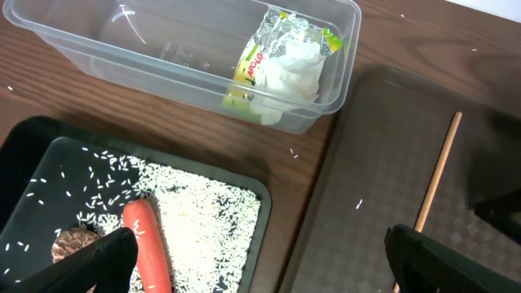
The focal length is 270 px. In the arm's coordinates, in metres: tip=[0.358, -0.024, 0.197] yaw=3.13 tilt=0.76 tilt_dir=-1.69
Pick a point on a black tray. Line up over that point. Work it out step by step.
Black tray: pixel (41, 150)
Spot straight below the gripper: (241, 232)
Offset right in the picture ≈ -0.223 m
Offset up in the picture ≈ 0.083 m
Picture right, in the arm's axes = (cos(yaw), sin(yaw)) = (cos(3.13), sin(3.13)) = (-1.000, 0.012)
Picture up, in the arm's axes = (-sin(yaw), cos(yaw)) = (-0.012, -1.000)
Move = offset right × picture right + offset up × picture up = -0.223 × (-1.000, 0.012) + 0.083 × (-0.012, -1.000) = (0.222, -0.086) m
Goal = tip + move = (0.358, -0.024) + (0.222, -0.086) = (0.580, -0.110) m
Length of the move = √(0.222² + (-0.086)²) = 0.238 m
Already lined up (within 0.02 m)? 0.238 ≥ 0.02, so no
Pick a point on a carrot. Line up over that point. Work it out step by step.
Carrot: pixel (140, 220)
Spot straight below the gripper: (241, 232)
Offset right in the picture ≈ -0.099 m
Offset up in the picture ≈ 0.011 m
Picture right, in the arm's axes = (cos(yaw), sin(yaw)) = (cos(3.13), sin(3.13)) = (-1.000, 0.012)
Picture up, in the arm's axes = (-sin(yaw), cos(yaw)) = (-0.012, -1.000)
Move = offset right × picture right + offset up × picture up = -0.099 × (-1.000, 0.012) + 0.011 × (-0.012, -1.000) = (0.099, -0.012) m
Goal = tip + move = (0.358, -0.024) + (0.099, -0.012) = (0.457, -0.036) m
Length of the move = √(0.099² + (-0.012)²) = 0.100 m
Already lined up (within 0.02 m)? 0.100 ≥ 0.02, so no
